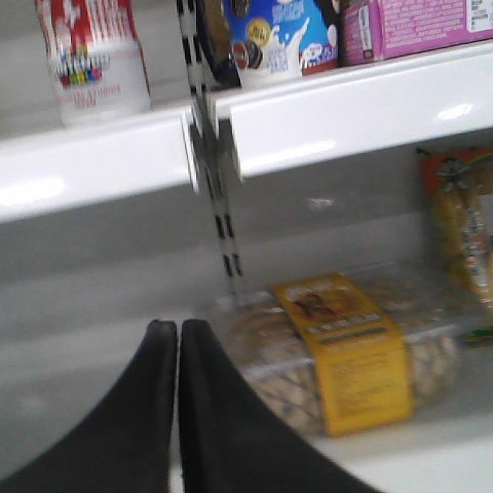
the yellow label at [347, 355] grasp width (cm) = 7.4
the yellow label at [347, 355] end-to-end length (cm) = 16.1
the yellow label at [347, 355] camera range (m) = 0.408
